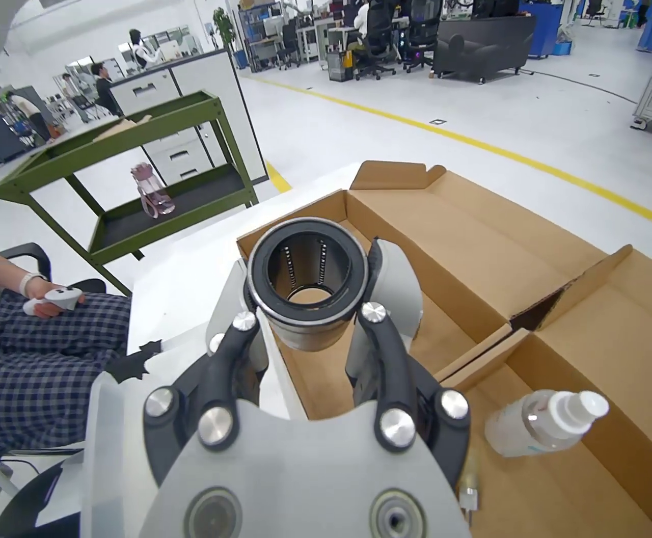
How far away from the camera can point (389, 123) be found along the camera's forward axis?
92.05 inches

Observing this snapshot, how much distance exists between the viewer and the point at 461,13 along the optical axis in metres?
2.811

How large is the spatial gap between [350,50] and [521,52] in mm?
2348

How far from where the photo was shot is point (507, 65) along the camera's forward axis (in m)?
2.703

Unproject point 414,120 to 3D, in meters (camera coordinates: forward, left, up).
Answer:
(2.286, -0.969, 1.344)

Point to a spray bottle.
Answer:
(540, 421)

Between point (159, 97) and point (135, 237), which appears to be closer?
point (135, 237)

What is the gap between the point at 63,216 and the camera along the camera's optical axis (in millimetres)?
2311

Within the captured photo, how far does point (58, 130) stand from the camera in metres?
4.236

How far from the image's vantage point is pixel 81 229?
2.054 metres

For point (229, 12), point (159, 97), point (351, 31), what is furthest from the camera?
point (229, 12)

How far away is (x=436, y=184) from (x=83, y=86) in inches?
271.76

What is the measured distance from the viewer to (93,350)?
21.65 inches

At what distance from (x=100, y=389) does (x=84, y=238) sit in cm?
240.6

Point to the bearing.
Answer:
(305, 299)

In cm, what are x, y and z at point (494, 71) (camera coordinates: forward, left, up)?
(269.3, -218.4, 226.7)

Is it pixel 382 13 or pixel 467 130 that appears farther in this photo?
pixel 382 13

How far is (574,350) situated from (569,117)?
289.2cm

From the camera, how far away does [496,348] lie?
0.213 metres
